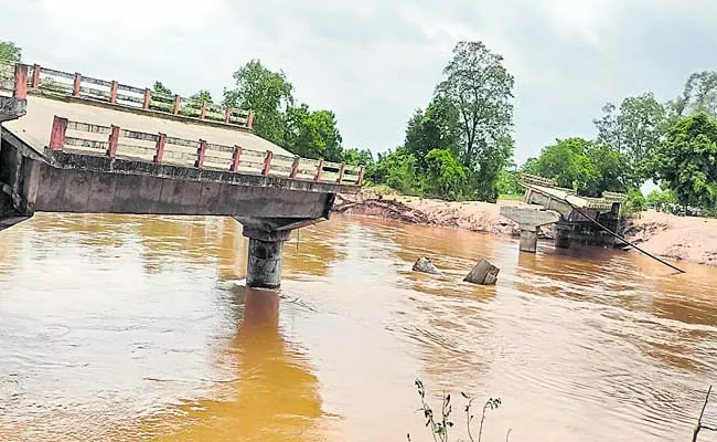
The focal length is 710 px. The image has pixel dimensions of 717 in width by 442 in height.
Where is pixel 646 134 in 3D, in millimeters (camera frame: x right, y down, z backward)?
(31672, -9508, -77938)

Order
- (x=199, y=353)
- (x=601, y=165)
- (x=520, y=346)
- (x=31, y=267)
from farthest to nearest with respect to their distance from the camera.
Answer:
1. (x=601, y=165)
2. (x=31, y=267)
3. (x=520, y=346)
4. (x=199, y=353)

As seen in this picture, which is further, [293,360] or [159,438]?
[293,360]

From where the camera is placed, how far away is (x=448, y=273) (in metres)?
31.0

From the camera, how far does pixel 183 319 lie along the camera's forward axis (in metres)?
17.9

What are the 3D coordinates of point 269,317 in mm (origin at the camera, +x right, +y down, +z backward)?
(-2365, 2571, -18906)

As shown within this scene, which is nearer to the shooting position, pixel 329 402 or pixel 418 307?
pixel 329 402

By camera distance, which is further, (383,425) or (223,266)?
(223,266)

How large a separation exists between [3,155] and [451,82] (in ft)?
212

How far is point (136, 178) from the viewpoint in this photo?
1528 centimetres

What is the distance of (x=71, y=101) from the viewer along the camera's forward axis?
18.0 meters

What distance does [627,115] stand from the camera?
7944 cm

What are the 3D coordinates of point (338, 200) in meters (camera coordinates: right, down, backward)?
(-2.06, -2.06, -71.50)

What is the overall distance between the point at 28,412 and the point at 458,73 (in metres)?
67.2

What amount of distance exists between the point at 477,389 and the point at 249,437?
210 inches

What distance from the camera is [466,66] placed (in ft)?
241

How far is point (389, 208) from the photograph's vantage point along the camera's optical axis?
6694 cm

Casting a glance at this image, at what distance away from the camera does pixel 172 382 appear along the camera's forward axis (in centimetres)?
1296

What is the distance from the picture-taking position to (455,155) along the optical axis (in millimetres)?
75062

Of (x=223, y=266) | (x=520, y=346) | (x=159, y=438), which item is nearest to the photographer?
(x=159, y=438)

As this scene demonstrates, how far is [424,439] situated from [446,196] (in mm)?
57577

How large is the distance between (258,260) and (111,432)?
11.9 meters

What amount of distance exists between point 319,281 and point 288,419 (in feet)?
46.2
